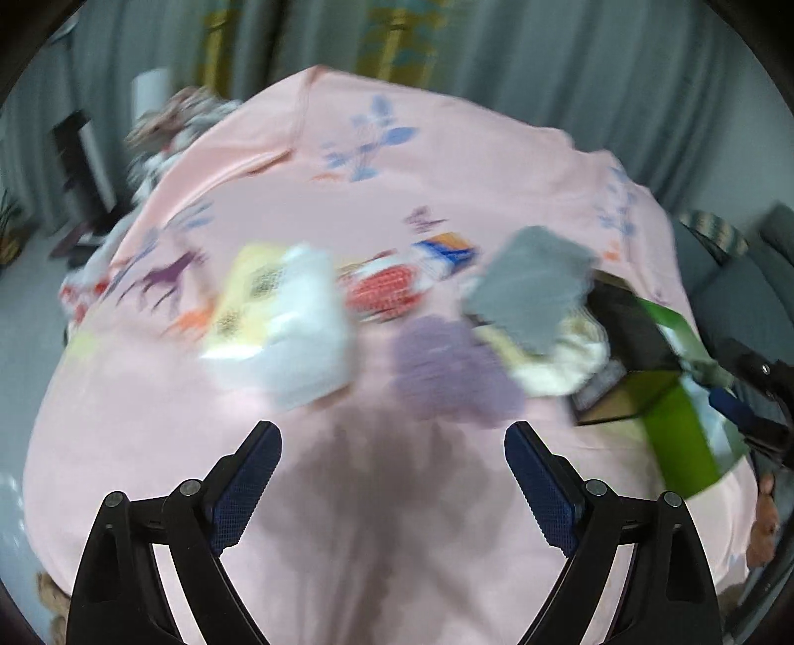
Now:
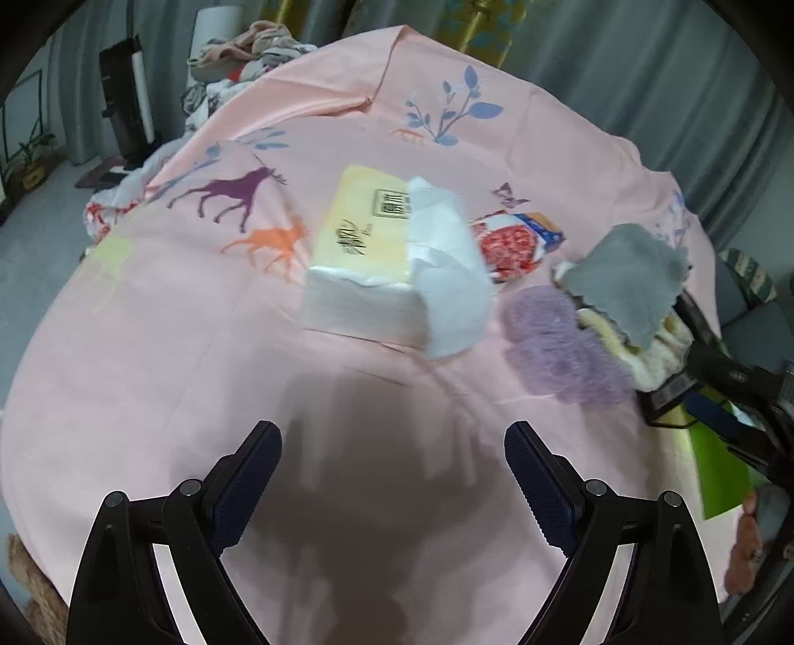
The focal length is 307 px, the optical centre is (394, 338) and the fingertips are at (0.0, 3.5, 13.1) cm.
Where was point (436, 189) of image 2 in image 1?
[311, 254]
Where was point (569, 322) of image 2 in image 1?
[452, 347]
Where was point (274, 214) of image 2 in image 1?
[195, 297]
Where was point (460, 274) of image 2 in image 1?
[302, 341]
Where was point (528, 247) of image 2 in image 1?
[403, 285]
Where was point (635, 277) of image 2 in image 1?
[536, 283]
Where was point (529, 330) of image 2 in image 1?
[406, 363]
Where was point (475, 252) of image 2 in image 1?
[335, 310]
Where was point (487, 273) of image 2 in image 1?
[351, 324]
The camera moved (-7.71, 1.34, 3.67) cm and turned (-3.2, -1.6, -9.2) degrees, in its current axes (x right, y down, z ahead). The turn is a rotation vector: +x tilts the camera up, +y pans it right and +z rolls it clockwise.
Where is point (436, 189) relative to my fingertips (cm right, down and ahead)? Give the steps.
Same point in image 1: (311, 254)
Lens distortion: too large to triangulate
Depth ≈ 19.1 cm
Right of the camera ≈ 2.9 cm
Down from the camera ≈ -10.2 cm
From the fingertips = (right, down, depth) - fingertips = (2.9, -10.2, 19.1) - (0.0, 3.5, 13.1) = (2.9, -13.7, 6.0) cm
Between the fingers? no
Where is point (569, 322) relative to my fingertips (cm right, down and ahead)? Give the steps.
Same point in image 1: (452, 347)
Lens distortion: too large to triangulate
Depth ≈ 20.2 cm
Right of the camera ≈ 13.1 cm
Down from the camera ≈ -1.2 cm
From the fingertips = (right, down, depth) - fingertips = (13.1, -1.2, 20.2) - (0.0, 3.5, 13.1) = (13.1, -4.7, 7.1) cm
Between the fingers? no
